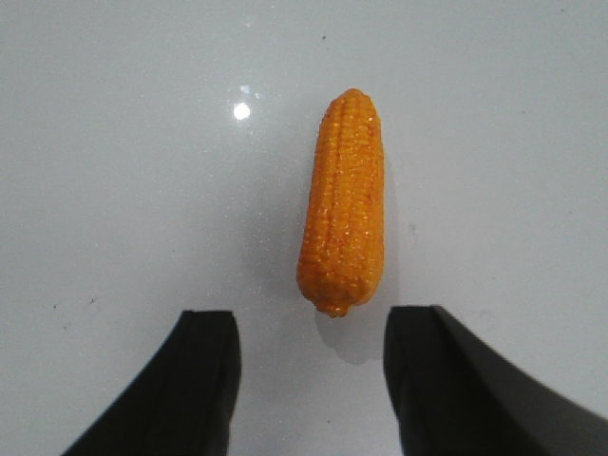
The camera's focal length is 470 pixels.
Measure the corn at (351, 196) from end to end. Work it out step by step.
Actual size ~ 13.2 cm
Edge pixels: (332, 316), (367, 96)
Size in the image = sqrt((367 - 332)**2 + (316 - 96)**2) = 223 px
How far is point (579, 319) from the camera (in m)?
0.264
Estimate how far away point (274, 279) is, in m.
0.284
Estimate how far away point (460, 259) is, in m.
0.279
